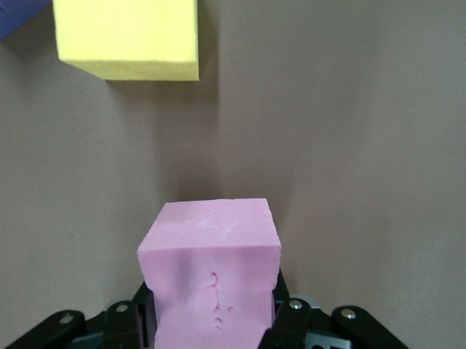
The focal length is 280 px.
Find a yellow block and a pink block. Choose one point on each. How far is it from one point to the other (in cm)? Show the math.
Yellow block: at (115, 39), depth ≈ 11.9 cm
Pink block: at (209, 254), depth ≈ 11.6 cm
Gap across the image ≈ 9.9 cm
Depth gap = 11.9 - 11.6 = 0.3 cm
Total distance = √(gap across the image² + depth gap²) = √(9.9² + 0.3²) = 9.9 cm
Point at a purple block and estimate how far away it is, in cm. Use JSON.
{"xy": [17, 12], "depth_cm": 15.6}
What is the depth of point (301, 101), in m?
0.193
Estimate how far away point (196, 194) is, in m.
0.197
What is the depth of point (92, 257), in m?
0.193
